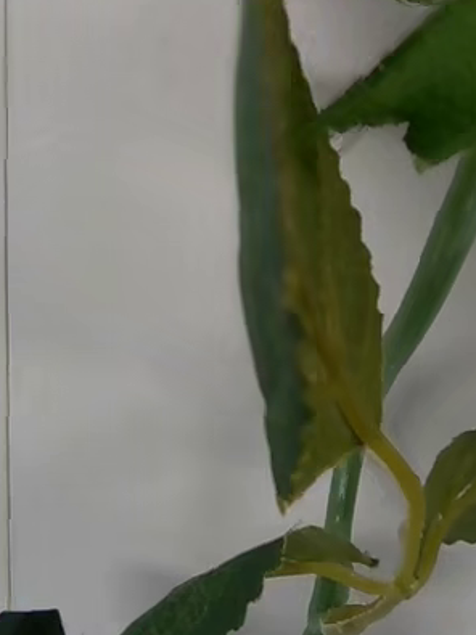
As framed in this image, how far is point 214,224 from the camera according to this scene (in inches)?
3.98

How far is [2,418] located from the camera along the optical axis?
0.402ft

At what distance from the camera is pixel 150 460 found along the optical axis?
118 millimetres

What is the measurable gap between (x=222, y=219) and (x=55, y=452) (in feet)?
0.185

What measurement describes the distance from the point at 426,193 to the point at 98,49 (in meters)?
0.054

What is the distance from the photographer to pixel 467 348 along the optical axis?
0.099 meters

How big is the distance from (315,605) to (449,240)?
7.3 centimetres

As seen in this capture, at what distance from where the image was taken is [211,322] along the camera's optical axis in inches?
4.20

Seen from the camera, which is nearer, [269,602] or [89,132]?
[89,132]

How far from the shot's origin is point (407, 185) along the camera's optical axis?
9.3 centimetres

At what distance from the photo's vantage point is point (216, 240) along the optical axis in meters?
0.102

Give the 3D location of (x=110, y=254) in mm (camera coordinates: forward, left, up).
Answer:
(107, 21, 10)

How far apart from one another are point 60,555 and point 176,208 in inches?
3.01

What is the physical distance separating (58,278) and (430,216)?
0.204 feet

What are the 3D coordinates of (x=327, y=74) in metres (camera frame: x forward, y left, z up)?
(0.090, -0.013, 0.035)

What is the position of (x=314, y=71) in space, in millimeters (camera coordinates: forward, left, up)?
(90, -11, 35)

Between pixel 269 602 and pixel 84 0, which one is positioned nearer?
pixel 84 0

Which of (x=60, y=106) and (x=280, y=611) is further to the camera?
(x=280, y=611)

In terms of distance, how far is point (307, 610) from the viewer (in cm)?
12.2

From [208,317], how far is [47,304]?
0.029m

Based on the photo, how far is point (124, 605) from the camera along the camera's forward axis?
13.2 cm
